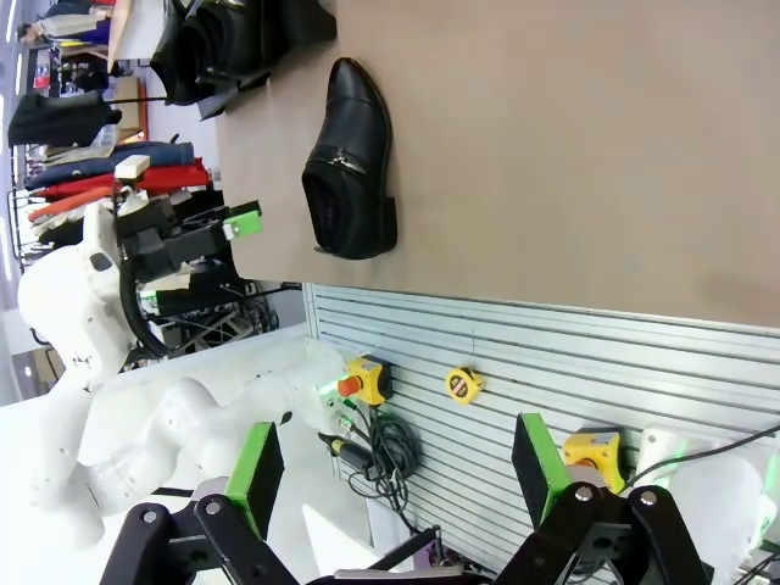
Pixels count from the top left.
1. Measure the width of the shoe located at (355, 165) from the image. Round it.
About 4 inches.
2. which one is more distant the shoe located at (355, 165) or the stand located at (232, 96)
The stand, I'd say.
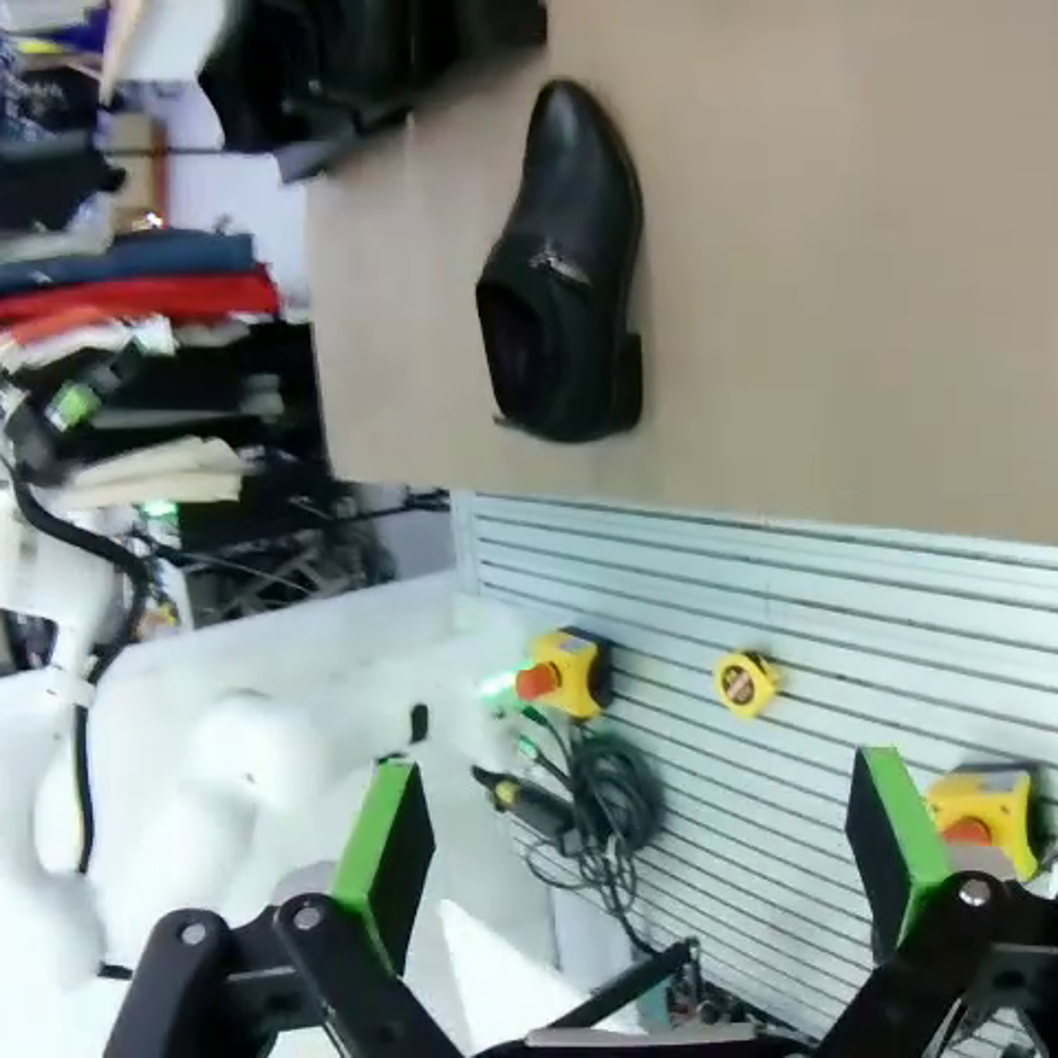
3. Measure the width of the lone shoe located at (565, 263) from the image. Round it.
About 4 inches.
